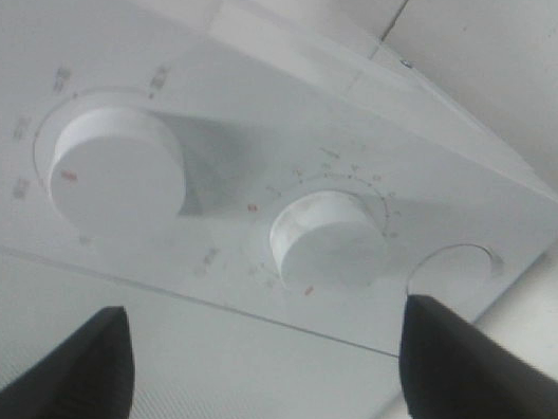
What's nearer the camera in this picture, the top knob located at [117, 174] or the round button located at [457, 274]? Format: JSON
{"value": "top knob"}
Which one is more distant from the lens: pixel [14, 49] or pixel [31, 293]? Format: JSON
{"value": "pixel [31, 293]"}
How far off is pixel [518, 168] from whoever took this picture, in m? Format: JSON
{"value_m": 0.215}
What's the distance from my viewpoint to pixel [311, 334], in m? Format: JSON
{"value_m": 0.216}
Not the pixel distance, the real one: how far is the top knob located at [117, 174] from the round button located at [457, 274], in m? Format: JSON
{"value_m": 0.134}
